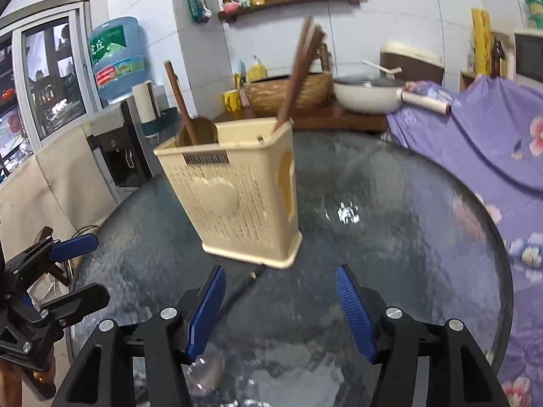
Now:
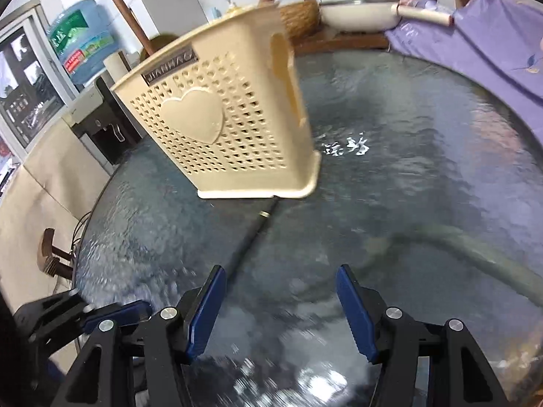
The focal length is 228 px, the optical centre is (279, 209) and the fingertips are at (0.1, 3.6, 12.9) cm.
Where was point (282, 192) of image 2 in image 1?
[268, 262]
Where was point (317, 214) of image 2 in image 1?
[292, 282]
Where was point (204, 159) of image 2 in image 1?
[216, 226]
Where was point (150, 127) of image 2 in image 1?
[179, 190]
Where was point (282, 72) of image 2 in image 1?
[284, 181]
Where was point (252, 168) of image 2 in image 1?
[250, 242]
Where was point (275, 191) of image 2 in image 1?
[263, 260]
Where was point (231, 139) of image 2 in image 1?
[239, 219]
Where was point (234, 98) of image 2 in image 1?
[247, 194]
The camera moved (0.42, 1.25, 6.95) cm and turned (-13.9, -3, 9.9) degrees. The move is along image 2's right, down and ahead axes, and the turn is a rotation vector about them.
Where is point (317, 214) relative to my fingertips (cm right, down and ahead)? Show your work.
In image 1: (292, 282)
Lens distortion: small
Without the rotation = (292, 282) rotated by (13.9, 3, -9.9) degrees = (310, 221)
Shift in x = 310 - 317 = -7 px, too small to triangulate
Depth by eye: about 18.9 cm
Right of the camera = (x - centre x) * depth / focal length = (317 - 279) * 18.9 / 228 = 3.1 cm
Down from the camera = (y - centre y) * depth / focal length = (214 - 209) * 18.9 / 228 = 0.4 cm
Offset = (right, down, depth) - fingertips = (3.1, 0.4, 18.9) - (0.1, 3.6, 12.9) = (3.0, -3.2, 6.0) cm
Between the fingers? no
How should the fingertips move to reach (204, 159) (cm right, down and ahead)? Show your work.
In image 1: (216, 226)
Lens distortion: too large to triangulate
Depth by eye: about 19.4 cm
Right of the camera: about -6.7 cm
Down from the camera: about -4.5 cm
Offset = (right, down, depth) - fingertips = (-6.7, -4.5, 19.4) - (0.1, 3.6, 12.9) = (-6.8, -8.1, 6.5) cm
Between the fingers? no
